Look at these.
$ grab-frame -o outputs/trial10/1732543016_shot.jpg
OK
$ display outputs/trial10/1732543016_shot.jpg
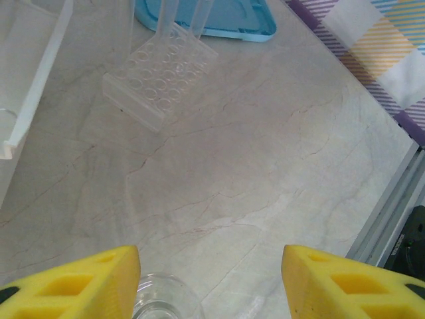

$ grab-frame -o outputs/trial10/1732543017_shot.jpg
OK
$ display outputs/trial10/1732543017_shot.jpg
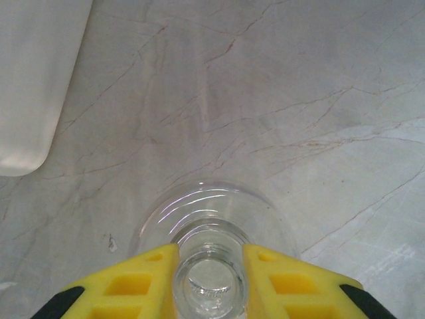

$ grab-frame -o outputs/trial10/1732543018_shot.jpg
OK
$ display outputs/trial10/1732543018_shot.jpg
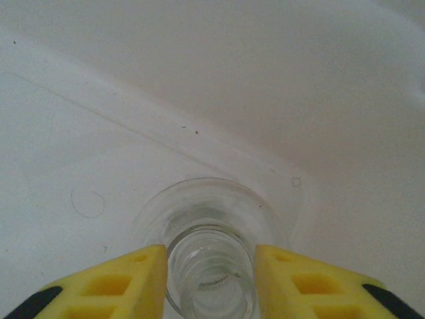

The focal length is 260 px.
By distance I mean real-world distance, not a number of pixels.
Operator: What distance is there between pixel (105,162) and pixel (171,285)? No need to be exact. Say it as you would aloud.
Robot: Four inches.
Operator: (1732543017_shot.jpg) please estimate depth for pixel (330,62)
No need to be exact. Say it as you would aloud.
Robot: Seven inches.
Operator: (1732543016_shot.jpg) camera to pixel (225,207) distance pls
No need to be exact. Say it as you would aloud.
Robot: Eleven inches.
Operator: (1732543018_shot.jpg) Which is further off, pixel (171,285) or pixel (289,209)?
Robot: Pixel (289,209).
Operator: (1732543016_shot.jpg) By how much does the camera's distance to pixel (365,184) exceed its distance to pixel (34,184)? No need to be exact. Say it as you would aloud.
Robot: Six inches.
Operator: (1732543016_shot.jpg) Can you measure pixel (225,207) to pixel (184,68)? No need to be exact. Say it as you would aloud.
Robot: Seven inches.
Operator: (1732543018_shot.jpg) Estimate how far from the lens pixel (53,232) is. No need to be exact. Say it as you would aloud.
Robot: Six inches.
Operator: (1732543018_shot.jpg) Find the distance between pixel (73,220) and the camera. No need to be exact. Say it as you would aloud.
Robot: Six inches.
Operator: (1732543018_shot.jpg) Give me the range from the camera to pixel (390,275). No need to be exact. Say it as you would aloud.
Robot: Seven inches.
